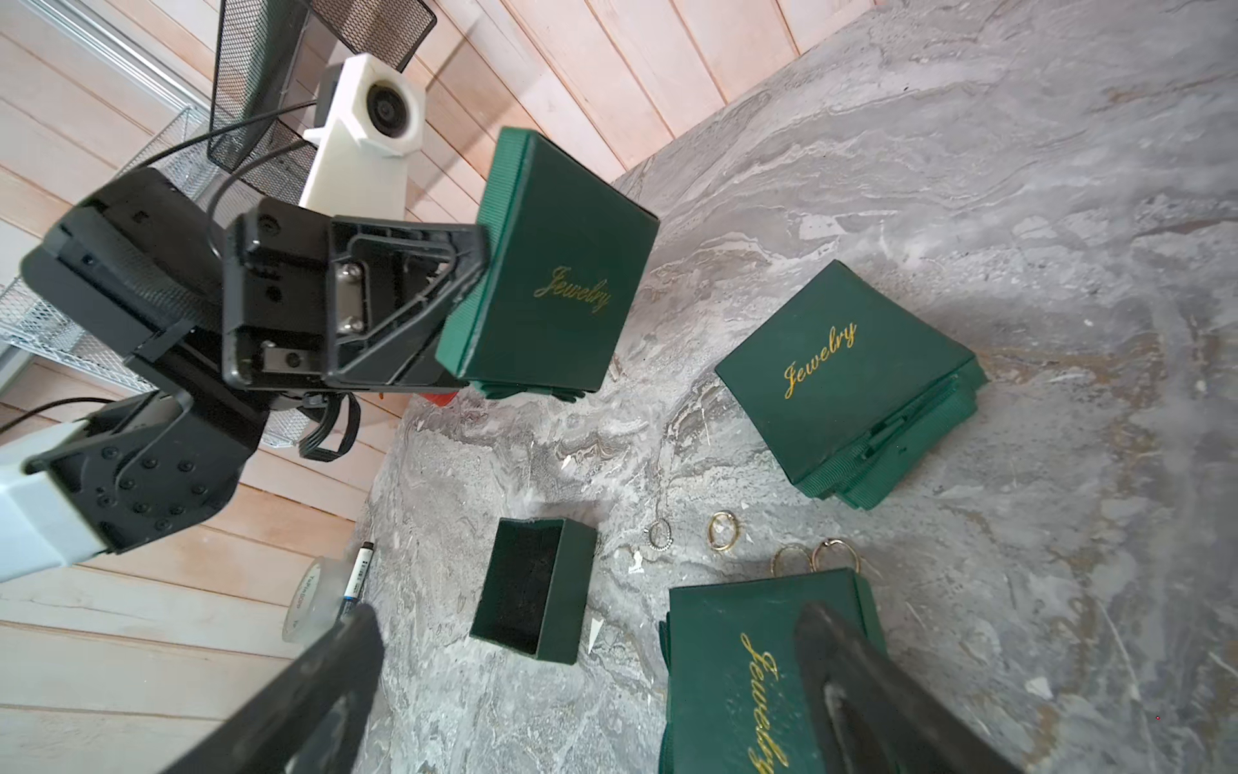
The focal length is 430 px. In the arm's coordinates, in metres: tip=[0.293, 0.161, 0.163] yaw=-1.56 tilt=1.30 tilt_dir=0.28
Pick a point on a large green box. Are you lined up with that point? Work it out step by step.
Large green box: at (737, 705)
Where the gripper would land, going straight down: (854, 709)
Error right in the picture ~ -0.031 m
Error up in the picture ~ 0.000 m
Picture right, in the arm's axes = (cos(yaw), sin(yaw)) = (cos(-1.56), sin(-1.56)) = (0.011, -1.000)
Picture up, in the arm's axes = (-sin(yaw), cos(yaw)) = (1.000, 0.011)
Move = error right * picture right + error up * picture up = -0.031 * (0.011, -1.000) + 0.000 * (1.000, 0.011) = (0.000, 0.031) m
New position = tip + move = (0.293, 0.161) + (0.000, 0.031) = (0.293, 0.192) m
Length of the move = sqrt(0.000**2 + 0.031**2) = 0.031 m
Lined up (within 0.02 m)? 0.031 >= 0.02, so no
